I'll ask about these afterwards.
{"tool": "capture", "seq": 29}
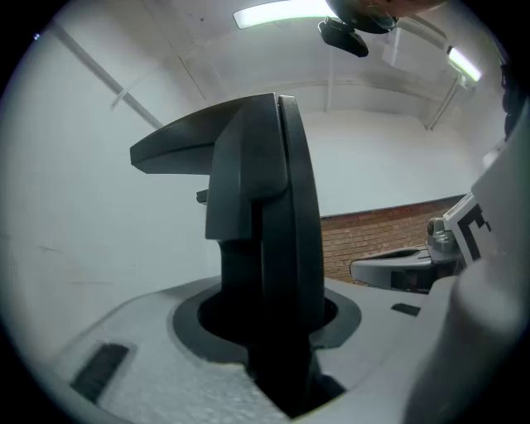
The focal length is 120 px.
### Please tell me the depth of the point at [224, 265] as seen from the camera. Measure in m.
0.07m

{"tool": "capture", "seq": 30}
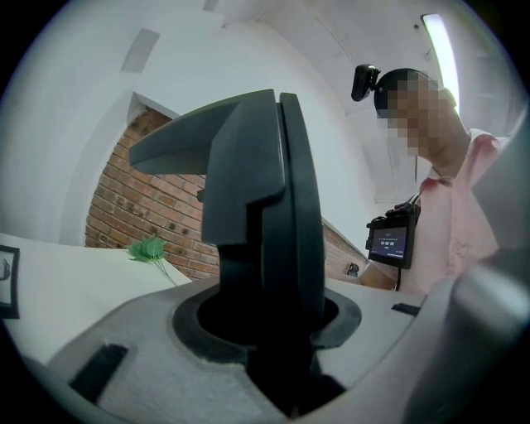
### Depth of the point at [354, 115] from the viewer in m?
1.37m

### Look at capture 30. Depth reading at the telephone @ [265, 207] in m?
0.06m

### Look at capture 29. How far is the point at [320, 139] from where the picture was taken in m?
1.48m

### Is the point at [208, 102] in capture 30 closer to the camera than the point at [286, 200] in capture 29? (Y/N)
N

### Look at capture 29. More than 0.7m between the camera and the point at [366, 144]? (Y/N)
Y

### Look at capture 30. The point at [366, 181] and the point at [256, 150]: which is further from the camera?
the point at [366, 181]

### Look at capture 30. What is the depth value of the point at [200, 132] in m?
0.08m

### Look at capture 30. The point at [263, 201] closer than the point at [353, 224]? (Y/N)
Y

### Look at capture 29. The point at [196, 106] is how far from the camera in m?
1.20m

